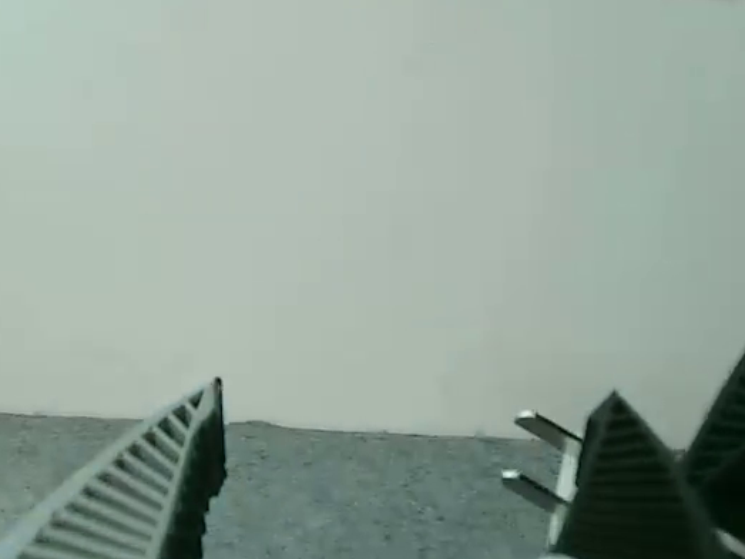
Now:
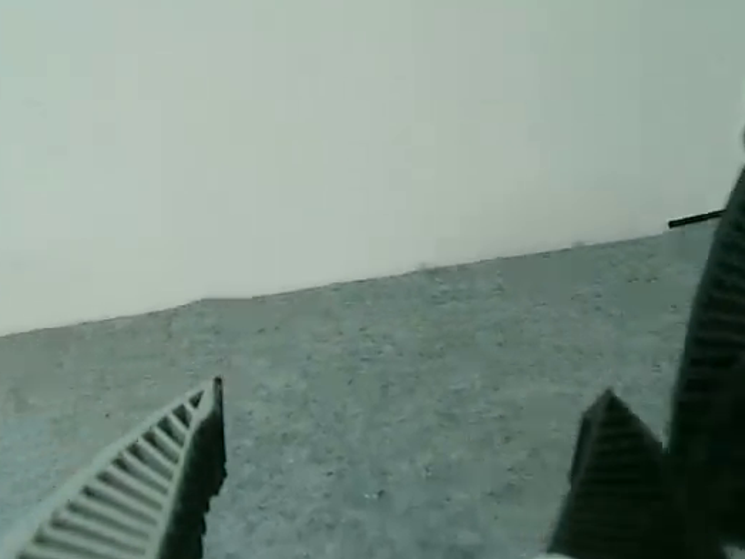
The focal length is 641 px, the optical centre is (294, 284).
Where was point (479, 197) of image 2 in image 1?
[544, 376]
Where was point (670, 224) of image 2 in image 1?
hidden
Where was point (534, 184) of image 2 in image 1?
[601, 375]
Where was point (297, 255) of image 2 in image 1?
[354, 396]
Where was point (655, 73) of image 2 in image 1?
[734, 293]
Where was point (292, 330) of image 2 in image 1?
[339, 470]
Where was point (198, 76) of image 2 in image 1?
[299, 216]
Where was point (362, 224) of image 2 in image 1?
[424, 379]
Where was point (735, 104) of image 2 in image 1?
out of view
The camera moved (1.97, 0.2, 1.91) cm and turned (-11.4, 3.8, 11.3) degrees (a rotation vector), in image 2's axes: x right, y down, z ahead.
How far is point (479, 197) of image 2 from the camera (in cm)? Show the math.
In image 1: (544, 376)
Lens distortion: small
Without the rotation = (544, 376) rotated by (11.4, -3.8, -11.3) degrees = (496, 203)
Shift in x = 496 - 479 = 17 px
Pixels from centre = 496 - 294 = 202 px
Depth = (focal length · move right - pixels from centre · move ahead) / shift = (641 · 1.97 - 202 · 1.91) / 17 = (1262.77 - 385.82) / 17 = 876.95 / 17 = 51.6 cm
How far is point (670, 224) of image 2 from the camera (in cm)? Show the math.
In image 1: hidden, so can't triangulate
Estimated depth ≈ 52.1 cm
